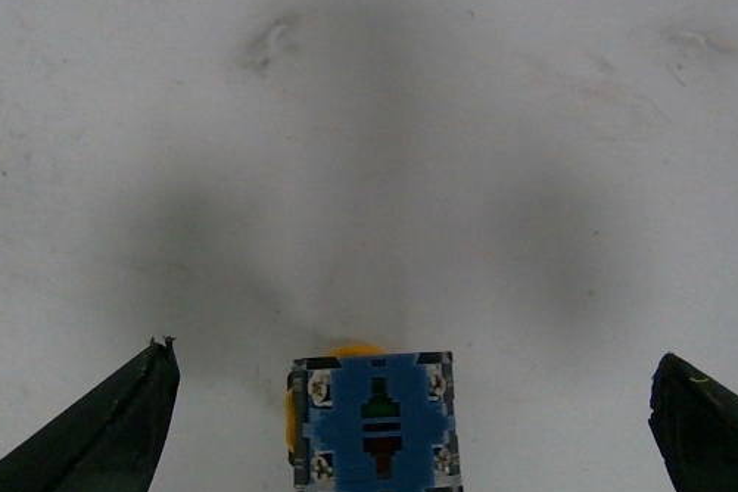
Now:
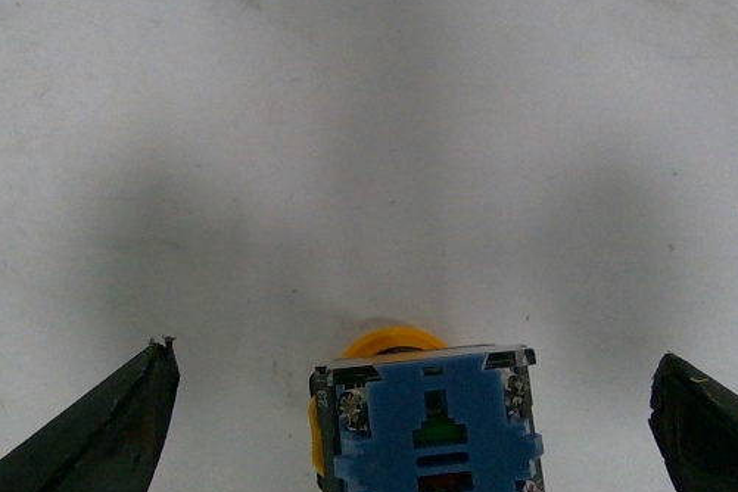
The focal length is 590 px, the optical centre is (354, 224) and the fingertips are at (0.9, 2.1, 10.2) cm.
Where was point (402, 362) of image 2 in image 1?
[358, 358]
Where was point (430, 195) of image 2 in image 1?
[397, 238]
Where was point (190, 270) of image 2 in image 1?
[193, 289]
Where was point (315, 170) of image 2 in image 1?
[303, 212]
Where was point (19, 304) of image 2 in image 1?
[46, 309]
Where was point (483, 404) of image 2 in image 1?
[413, 389]
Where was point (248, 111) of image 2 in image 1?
[249, 160]
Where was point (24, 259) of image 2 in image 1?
[53, 272]
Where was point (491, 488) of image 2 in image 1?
[415, 449]
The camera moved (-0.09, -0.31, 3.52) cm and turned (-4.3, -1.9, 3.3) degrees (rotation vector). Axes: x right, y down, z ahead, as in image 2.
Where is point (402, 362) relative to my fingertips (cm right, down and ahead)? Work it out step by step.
Same point in image 1: (358, 358)
Lens distortion: small
With the camera's turn undone = (358, 358) rotated by (4.3, 1.9, -3.3) degrees = (384, 311)
Parallax in y = 311 - 362 = -51 px
Pixels from centre = 311 - 224 = 87 px
Depth = (focal length × move down - pixels from centre × move ahead) / parallax = (590 × (-0.31) - 87 × 3.52) / (-51) = (-182.9 - 306.24) / (-51) = -489.14 / (-51) = 9.6 cm
Right of the camera = (x - centre x) × depth / focal length = (402 - 354) × 9.6 / 590 = 0.8 cm
Down from the camera = (y - centre y) × depth / focal length = (362 - 224) × 9.6 / 590 = 2.2 cm
From the fingertips = (right, down, depth) - fingertips = (0.8, 2.2, 9.6) - (0.9, 2.1, 10.2) = (-0.1, 0.1, -0.6) cm
If I closed now, would that point be between the fingertips? yes
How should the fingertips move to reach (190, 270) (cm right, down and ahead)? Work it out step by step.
Same point in image 1: (193, 289)
Lens distortion: small
With the camera's turn undone = (193, 289) rotated by (4.3, 1.9, -3.3) degrees = (217, 253)
Parallax in x = 217 - 190 = 27 px
Pixels from centre = 217 - 354 = -137 px
Depth = (focal length × move right - pixels from centre × move ahead) / parallax = (590 × (-0.09) - (-137) × 3.52) / 27 = (-53.1 - (-482.24)) / 27 = 429.14 / 27 = 15.9 cm
Right of the camera = (x - centre x) × depth / focal length = (190 - 354) × 15.9 / 590 = -4.4 cm
Down from the camera = (y - centre y) × depth / focal length = (270 - 224) × 15.9 / 590 = 1.2 cm
From the fingertips = (right, down, depth) - fingertips = (-4.4, 1.2, 15.9) - (0.9, 2.1, 10.2) = (-5.3, -0.9, 5.7) cm
If I closed now, would that point be between the fingertips? no
